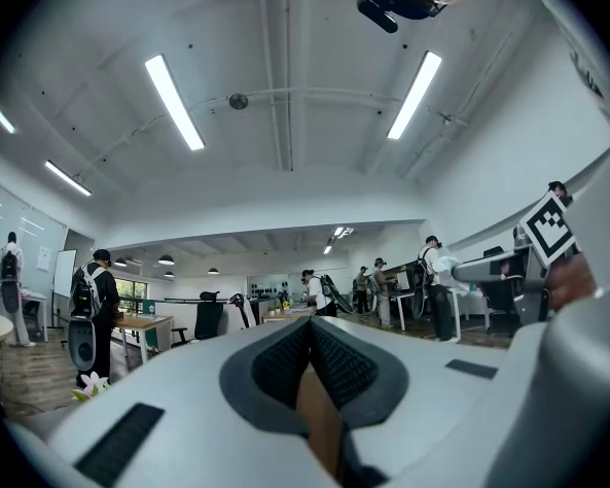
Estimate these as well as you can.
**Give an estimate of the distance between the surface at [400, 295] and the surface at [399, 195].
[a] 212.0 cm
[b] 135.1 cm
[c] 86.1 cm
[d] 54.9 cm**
a

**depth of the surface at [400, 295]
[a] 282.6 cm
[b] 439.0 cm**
a

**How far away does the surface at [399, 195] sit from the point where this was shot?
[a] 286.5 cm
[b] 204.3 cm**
a

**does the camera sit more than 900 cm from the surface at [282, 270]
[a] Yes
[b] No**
b

